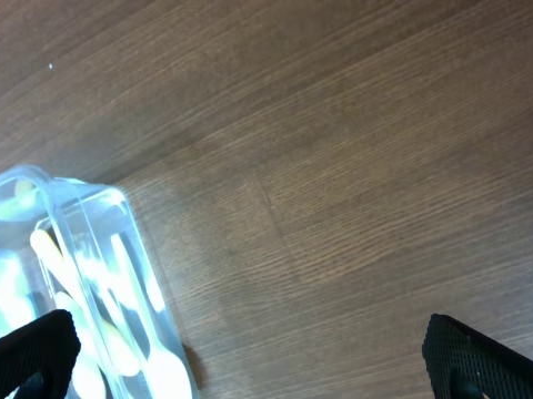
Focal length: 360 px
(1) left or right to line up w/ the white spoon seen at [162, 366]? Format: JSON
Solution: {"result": "left"}
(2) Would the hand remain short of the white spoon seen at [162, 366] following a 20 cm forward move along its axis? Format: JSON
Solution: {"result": false}
